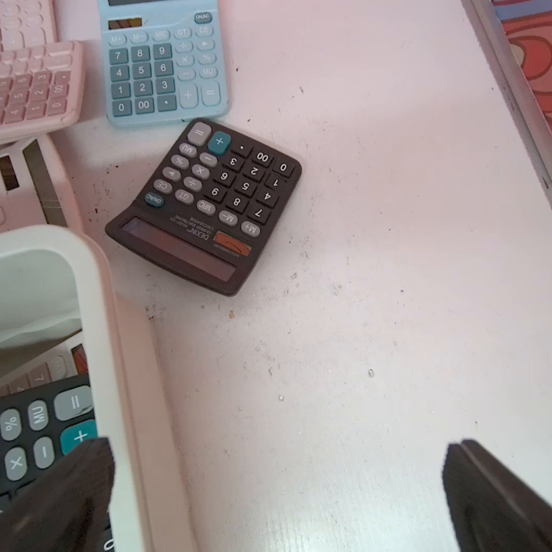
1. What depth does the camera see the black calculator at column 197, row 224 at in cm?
Approximately 29.6 cm
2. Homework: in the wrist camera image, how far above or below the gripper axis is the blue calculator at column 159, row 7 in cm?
14.8 cm up
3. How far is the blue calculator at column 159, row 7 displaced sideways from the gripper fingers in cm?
13.0 cm to the left
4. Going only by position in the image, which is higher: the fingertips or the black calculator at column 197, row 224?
The black calculator at column 197, row 224
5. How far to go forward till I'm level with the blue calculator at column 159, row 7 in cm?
Approximately 35.7 cm
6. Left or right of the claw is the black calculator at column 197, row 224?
Left
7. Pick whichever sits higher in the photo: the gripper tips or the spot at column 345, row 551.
The gripper tips
